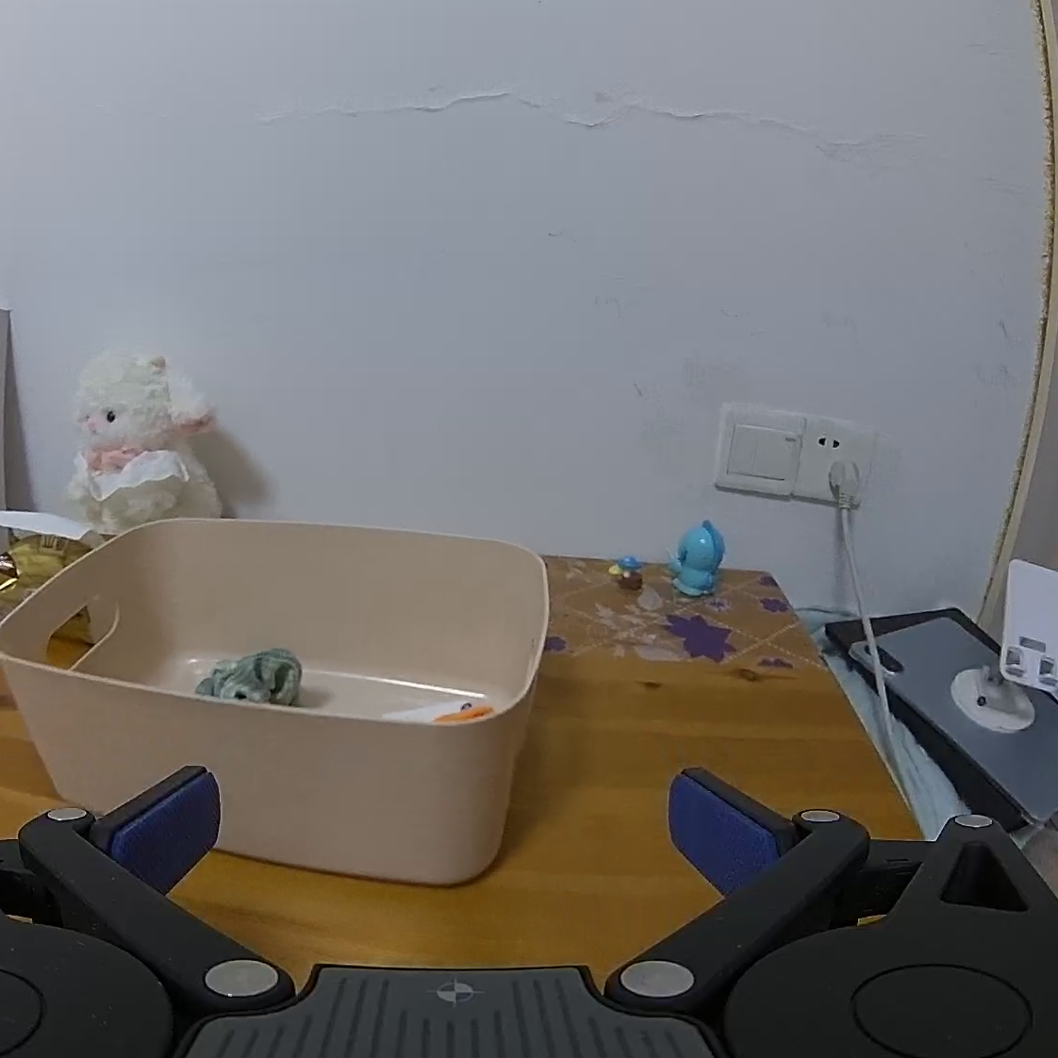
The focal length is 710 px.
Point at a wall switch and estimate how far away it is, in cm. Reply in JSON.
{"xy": [759, 444], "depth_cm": 65.6}
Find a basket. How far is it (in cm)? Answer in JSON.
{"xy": [392, 623], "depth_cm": 48.8}
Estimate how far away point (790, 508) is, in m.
0.687
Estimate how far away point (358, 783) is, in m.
0.298
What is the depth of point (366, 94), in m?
0.528
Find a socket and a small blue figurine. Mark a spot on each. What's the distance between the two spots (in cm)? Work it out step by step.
Socket: at (833, 440), depth ≈ 64.4 cm
Small blue figurine: at (702, 547), depth ≈ 63.2 cm
Offset across the image ≈ 19.9 cm
Depth offset = 64.4 - 63.2 = 1.2 cm
Total distance = √(offset across the image² + depth offset²) = √(19.9² + 1.2²) = 19.9 cm
